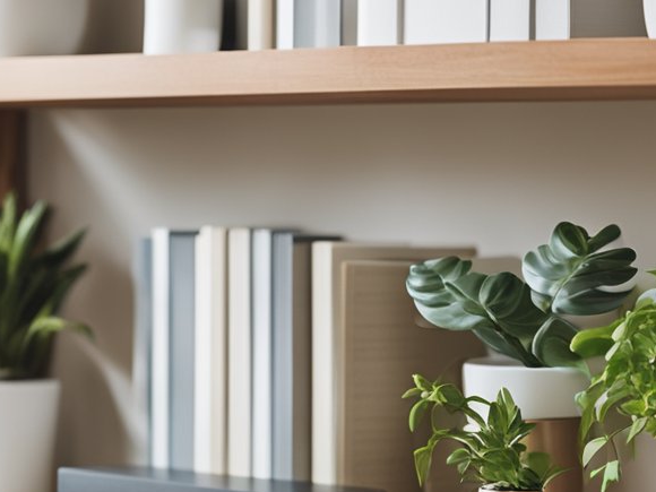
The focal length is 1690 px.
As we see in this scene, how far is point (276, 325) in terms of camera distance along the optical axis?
6.09ft

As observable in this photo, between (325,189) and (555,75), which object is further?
(325,189)

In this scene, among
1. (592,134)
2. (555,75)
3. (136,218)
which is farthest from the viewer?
(136,218)

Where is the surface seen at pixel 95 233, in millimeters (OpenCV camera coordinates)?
(-297, -16, 2204)

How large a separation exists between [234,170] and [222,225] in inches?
2.8

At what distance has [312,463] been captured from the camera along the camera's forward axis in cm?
186

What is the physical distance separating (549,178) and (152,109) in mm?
568

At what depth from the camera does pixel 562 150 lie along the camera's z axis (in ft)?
6.01

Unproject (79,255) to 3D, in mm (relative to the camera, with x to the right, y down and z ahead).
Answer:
(-319, 11, 2216)

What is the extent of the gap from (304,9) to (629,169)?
38 cm

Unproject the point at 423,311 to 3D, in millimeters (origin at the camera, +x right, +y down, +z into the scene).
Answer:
(95, 65, 1690)

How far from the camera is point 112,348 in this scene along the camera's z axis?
2184 millimetres

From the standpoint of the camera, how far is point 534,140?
185 centimetres

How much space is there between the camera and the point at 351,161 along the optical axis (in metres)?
1.99

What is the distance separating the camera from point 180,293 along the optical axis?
6.43ft

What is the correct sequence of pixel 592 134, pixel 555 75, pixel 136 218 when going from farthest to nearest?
pixel 136 218 → pixel 592 134 → pixel 555 75

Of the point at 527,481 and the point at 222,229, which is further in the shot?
the point at 222,229

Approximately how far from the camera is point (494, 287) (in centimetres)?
164

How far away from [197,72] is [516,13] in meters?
0.35

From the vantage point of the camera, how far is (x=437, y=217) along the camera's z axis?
192 centimetres

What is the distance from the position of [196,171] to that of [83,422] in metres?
0.37

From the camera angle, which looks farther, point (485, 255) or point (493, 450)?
point (485, 255)

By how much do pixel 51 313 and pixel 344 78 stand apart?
0.63m
